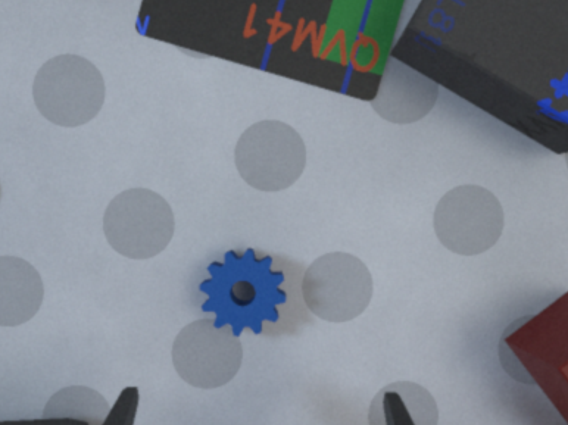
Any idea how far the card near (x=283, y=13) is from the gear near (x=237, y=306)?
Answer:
100 mm
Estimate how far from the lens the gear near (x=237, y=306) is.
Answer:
176 mm
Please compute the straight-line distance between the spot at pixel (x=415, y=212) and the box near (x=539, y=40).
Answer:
64 mm
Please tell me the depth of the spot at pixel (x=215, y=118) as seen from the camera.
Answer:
189 mm
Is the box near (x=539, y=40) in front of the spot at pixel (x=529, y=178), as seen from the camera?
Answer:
yes
